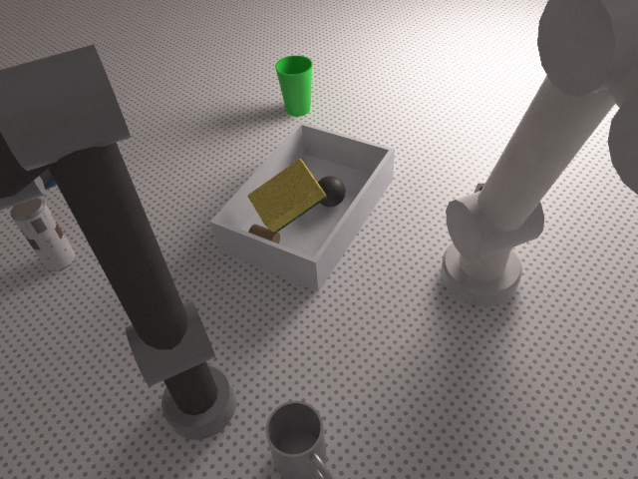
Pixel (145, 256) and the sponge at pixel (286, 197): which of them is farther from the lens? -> the sponge at pixel (286, 197)
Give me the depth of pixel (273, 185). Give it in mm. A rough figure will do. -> 923 millimetres
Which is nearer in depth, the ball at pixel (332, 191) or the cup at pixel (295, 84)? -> the ball
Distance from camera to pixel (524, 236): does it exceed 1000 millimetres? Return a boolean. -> false
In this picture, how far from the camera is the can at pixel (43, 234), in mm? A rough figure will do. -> 887 millimetres
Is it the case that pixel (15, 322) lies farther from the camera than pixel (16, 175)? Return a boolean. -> true
